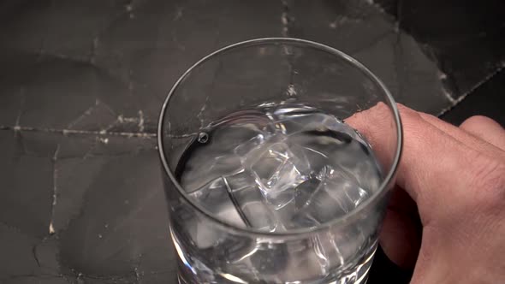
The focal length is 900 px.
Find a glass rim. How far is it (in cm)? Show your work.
Position in the image: (296, 231)
Edge pixels: (157, 132), (401, 149)
Apparent size = √((401 − 157)² + (149 − 132)²) = 245 px
Actual size ≈ 7.7 cm
Depth = focal length × actual size ÷ apparent size = 900 × 7.7 ÷ 245 = 28.3 cm
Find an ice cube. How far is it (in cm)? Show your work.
Position in the image: (330, 200)
Edge pixels: (293, 226), (356, 182)
Apparent size = √((356 − 293)² + (226 − 182)²) = 77 px
Actual size ≈ 2.8 cm
Depth = focal length × actual size ÷ apparent size = 900 × 2.8 ÷ 77 = 32.7 cm
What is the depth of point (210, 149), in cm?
34.9
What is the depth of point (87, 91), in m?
0.443
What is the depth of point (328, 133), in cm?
35.1
